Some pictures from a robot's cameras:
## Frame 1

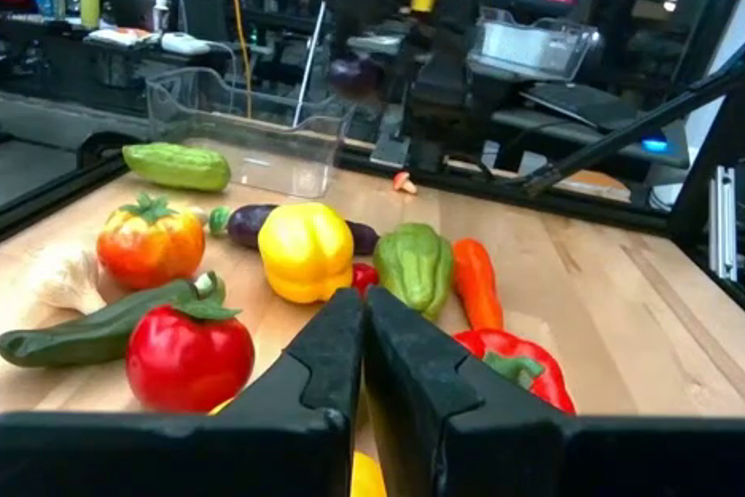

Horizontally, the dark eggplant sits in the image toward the left.
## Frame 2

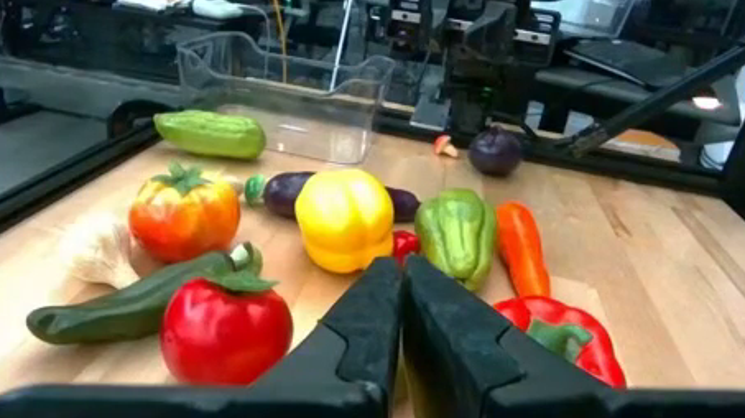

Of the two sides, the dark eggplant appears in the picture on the right.
